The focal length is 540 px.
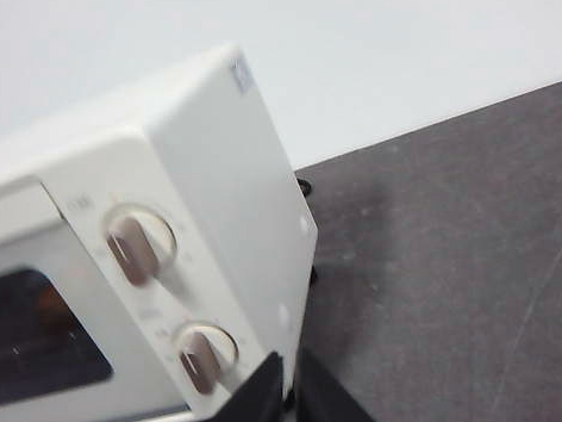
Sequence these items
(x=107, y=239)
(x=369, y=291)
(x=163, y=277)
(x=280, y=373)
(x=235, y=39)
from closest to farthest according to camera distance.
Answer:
(x=280, y=373) < (x=107, y=239) < (x=163, y=277) < (x=369, y=291) < (x=235, y=39)

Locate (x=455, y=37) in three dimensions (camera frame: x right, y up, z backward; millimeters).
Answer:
(208, 206, -651)

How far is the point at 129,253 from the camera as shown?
0.834 ft

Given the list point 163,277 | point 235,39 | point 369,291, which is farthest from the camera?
point 235,39

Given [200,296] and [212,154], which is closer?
[200,296]

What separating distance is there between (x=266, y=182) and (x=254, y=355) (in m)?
0.130

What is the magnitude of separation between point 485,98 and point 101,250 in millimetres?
556

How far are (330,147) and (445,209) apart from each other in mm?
269

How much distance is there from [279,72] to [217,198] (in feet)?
1.445

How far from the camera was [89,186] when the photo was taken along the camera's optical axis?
26.1cm

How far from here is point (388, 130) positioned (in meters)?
0.714

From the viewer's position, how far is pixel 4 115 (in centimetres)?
77.6

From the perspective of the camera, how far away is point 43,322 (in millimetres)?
314

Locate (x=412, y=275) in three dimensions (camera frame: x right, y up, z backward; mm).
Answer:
(104, -51, -421)

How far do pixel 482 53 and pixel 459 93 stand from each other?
0.174 feet

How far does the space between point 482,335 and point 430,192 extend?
0.223 metres

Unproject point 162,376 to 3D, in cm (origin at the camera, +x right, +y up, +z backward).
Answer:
(-7.1, -9.9, -31.8)

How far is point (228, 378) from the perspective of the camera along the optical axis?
30.6cm

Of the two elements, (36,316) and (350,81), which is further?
(350,81)

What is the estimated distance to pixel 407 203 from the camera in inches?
21.07

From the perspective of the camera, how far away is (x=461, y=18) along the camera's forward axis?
2.101 ft

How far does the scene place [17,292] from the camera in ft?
1.001

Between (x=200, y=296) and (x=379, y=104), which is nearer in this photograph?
(x=200, y=296)
